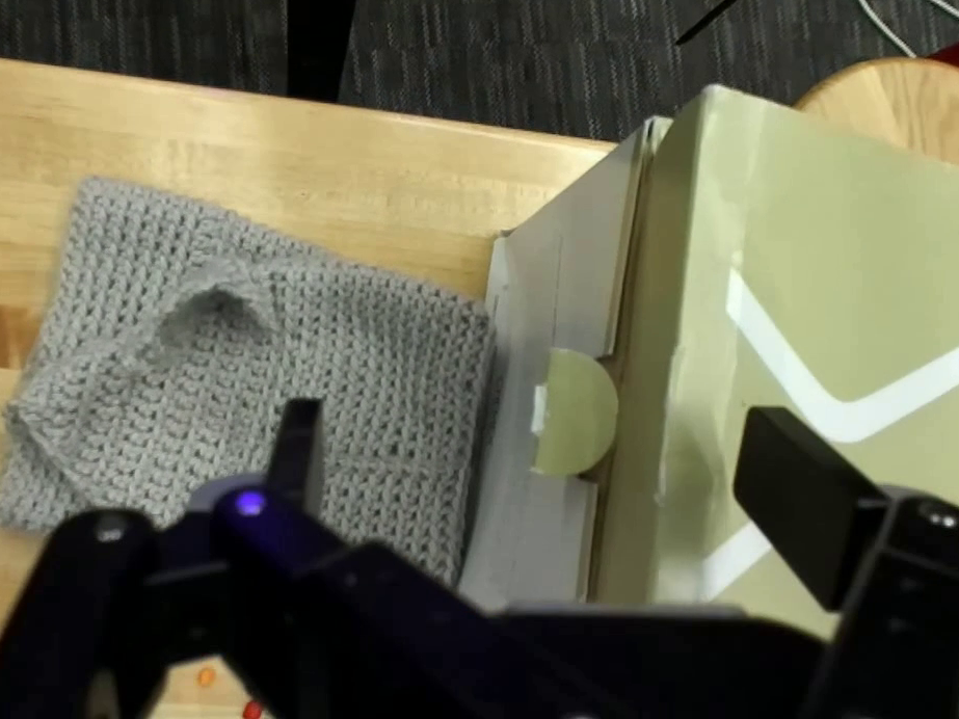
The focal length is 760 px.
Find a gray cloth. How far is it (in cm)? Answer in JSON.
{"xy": [248, 398], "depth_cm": 30.8}
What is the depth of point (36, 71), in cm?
32.4
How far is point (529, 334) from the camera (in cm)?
28.0
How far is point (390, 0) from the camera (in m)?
1.29
